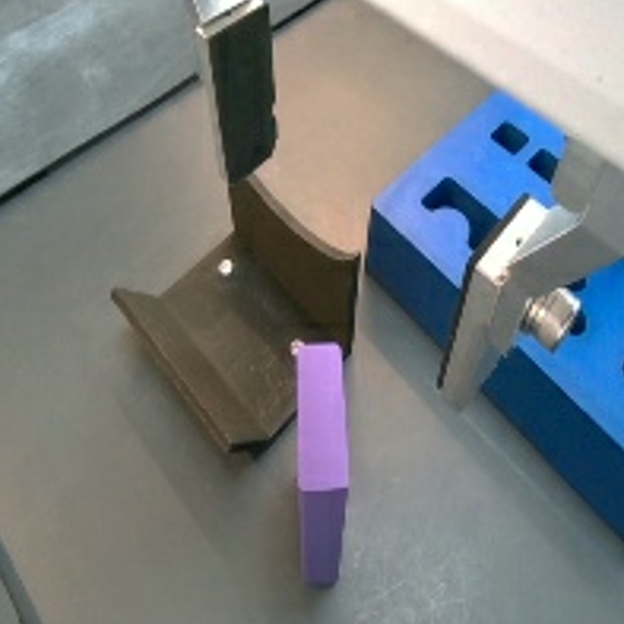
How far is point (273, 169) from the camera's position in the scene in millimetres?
430

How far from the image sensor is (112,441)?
311 mm

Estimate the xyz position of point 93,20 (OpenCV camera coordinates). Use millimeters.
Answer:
(-189, -189, 439)

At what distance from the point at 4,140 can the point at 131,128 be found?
0.100 metres

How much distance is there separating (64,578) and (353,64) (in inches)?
16.43

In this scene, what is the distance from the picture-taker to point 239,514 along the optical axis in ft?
0.949

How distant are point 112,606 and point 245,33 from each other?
236mm

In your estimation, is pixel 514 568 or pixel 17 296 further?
pixel 17 296

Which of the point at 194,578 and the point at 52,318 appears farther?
the point at 52,318

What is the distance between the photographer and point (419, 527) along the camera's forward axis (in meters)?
0.285

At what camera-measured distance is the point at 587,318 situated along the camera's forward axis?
11.59 inches

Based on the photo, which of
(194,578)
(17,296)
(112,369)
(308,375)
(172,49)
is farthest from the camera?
(172,49)

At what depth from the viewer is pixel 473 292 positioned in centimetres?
11.4

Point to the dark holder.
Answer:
[242,340]

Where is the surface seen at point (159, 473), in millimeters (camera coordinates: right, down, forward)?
(-93, 75, 301)

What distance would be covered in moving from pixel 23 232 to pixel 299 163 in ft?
0.740

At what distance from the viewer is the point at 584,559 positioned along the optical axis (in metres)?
0.276

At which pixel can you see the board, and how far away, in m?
(606, 403), 0.266 m

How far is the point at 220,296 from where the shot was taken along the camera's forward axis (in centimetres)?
35.7
